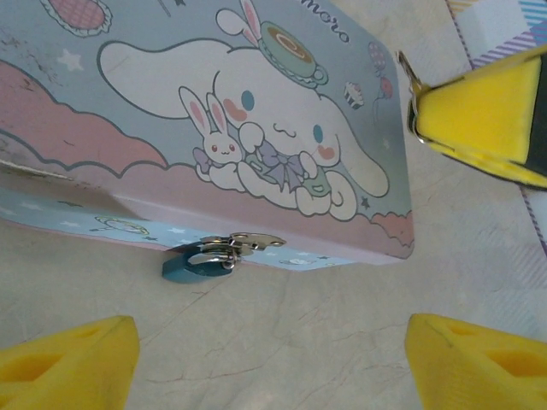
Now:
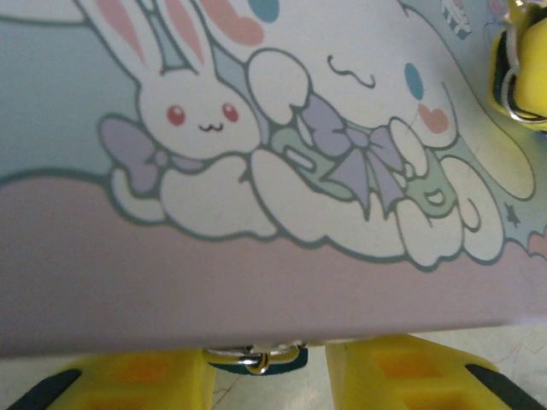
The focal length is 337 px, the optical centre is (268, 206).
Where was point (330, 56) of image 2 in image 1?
[275, 123]
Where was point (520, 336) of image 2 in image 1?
hidden
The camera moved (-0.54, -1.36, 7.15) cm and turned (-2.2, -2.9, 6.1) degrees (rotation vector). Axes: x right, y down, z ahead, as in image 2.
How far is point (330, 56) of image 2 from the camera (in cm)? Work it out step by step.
Match in image 1: (275, 123)
Lens distortion: small
Corrected for the turn = (275, 123) rotated by (2.2, 2.9, -6.1) degrees = (283, 108)
Parallax in y = 108 − 56 = 52 px
Pixels from centre = 108 − 206 = -98 px
Depth = (focal length × move down − pixels from centre × move ahead) ÷ parallax = (337 × (-1.36) − (-98) × 7.15) ÷ 52 = (-458.32 − (-700.7)) ÷ 52 = 242.38 ÷ 52 = 4.7 cm
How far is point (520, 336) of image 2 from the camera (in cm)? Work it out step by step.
Match in image 1: hidden, so can't triangulate
Depth by eye ≈ 20.5 cm
